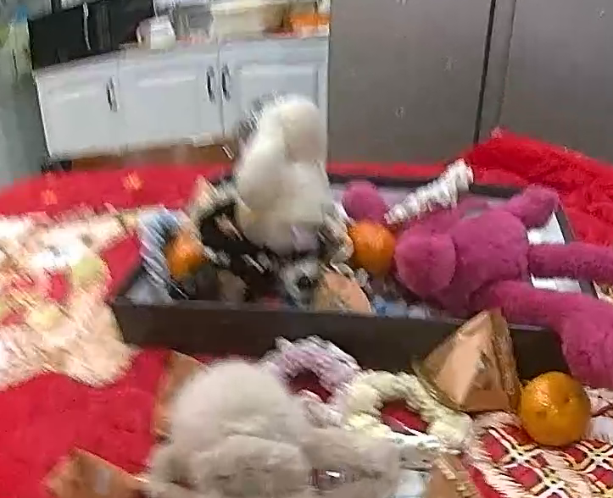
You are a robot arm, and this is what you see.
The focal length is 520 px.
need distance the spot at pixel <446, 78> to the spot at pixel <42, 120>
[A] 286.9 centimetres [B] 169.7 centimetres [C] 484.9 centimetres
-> B
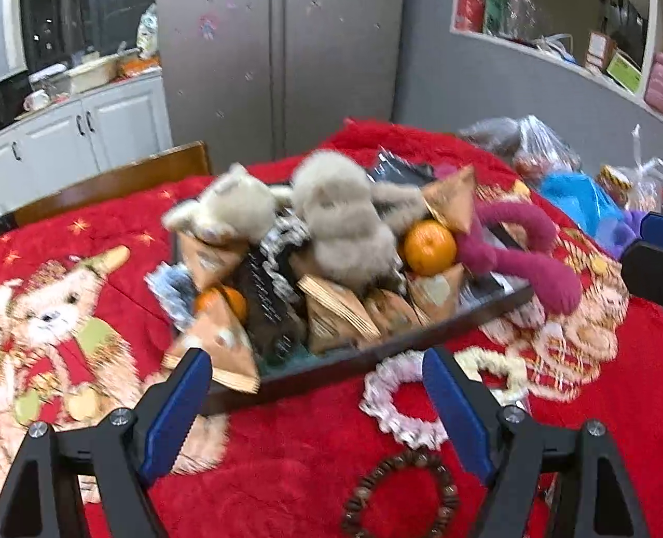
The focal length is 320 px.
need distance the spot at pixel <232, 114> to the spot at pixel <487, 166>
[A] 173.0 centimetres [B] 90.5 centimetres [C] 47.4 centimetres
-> B
